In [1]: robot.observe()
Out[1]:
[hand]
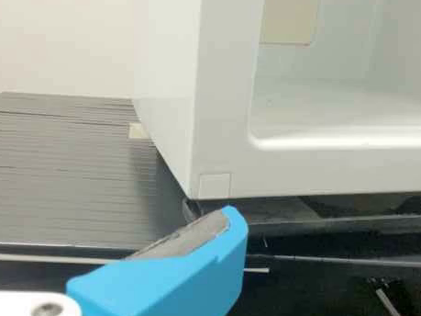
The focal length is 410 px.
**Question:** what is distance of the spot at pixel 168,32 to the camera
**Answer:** Around 11.1 in.

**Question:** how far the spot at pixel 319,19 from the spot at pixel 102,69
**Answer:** Around 17.2 in.

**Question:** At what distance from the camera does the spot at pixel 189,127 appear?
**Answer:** Around 9.3 in.

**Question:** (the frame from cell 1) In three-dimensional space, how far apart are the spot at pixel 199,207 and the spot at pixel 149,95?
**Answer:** Around 5.5 in.

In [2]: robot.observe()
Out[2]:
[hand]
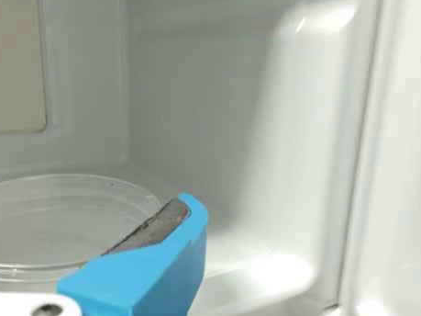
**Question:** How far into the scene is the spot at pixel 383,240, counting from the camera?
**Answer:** Around 7.7 in.

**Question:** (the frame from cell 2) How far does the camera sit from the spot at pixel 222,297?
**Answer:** Around 8.4 in.

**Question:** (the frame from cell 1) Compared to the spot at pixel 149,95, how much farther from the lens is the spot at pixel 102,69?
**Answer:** Around 16.7 in.

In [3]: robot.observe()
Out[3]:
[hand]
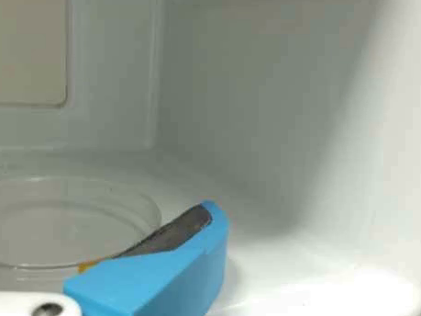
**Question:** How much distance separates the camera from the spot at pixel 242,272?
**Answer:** Around 7.7 in.

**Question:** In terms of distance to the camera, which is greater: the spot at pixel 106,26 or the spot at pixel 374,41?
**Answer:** The spot at pixel 106,26.

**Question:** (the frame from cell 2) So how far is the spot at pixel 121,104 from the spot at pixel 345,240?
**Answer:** Around 10.4 in.

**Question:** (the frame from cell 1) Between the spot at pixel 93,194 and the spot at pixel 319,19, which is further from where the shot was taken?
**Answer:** The spot at pixel 319,19.

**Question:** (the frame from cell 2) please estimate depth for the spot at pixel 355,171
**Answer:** Around 8.4 in.

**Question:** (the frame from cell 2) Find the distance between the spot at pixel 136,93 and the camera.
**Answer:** Around 15.7 in.

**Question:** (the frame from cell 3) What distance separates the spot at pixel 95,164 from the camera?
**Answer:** Around 12.4 in.

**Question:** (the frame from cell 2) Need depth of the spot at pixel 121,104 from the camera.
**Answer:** Around 16.1 in.

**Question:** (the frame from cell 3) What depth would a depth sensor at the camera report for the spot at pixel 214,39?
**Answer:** Around 11.8 in.

